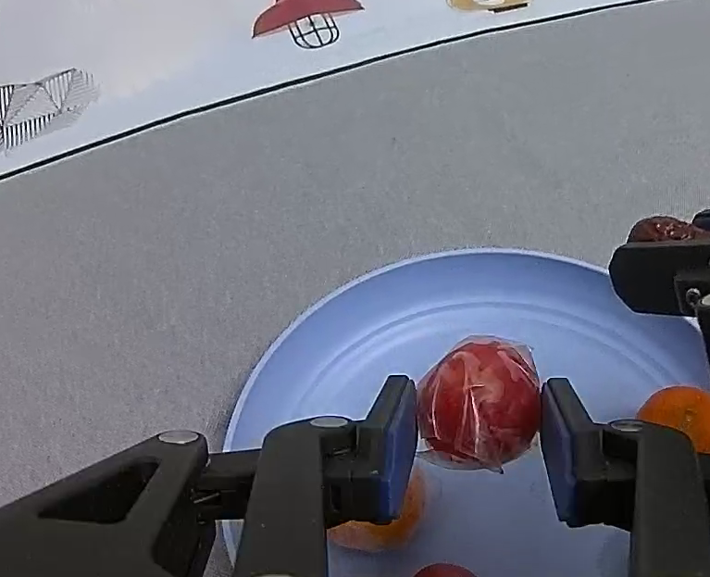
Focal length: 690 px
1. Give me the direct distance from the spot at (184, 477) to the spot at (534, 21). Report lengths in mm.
Estimated: 465 mm.
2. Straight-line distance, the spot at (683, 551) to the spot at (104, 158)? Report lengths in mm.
About 384 mm apart.
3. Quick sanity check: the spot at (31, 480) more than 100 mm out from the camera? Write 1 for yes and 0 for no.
1
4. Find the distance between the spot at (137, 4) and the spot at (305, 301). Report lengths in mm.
They're about 272 mm apart.
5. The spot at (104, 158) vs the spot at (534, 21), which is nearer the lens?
The spot at (104, 158), it seems.
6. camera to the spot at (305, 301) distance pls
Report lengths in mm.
Around 313 mm.
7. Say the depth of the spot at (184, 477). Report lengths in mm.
That's 86 mm.
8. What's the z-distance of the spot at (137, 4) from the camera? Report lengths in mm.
Approximately 439 mm.
